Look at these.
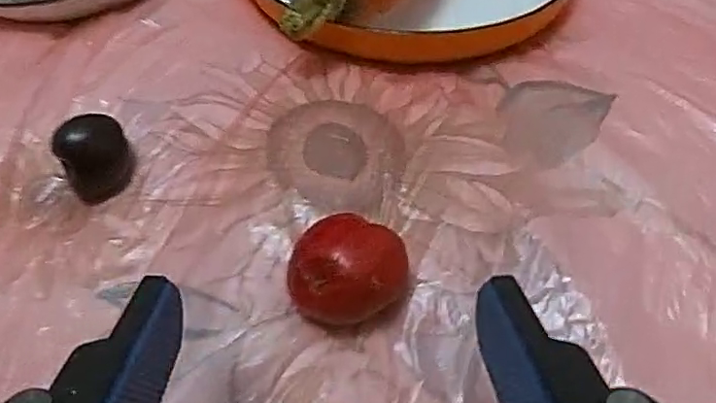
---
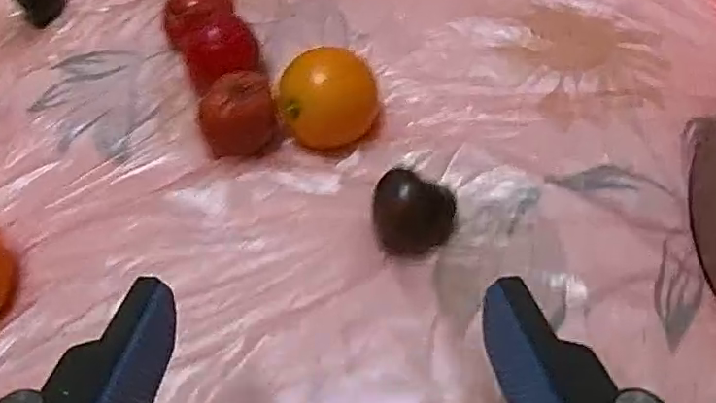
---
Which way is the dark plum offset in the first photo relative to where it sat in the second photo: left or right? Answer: left
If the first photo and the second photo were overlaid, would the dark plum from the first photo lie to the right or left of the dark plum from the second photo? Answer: left
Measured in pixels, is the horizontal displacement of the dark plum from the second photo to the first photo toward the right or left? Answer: left
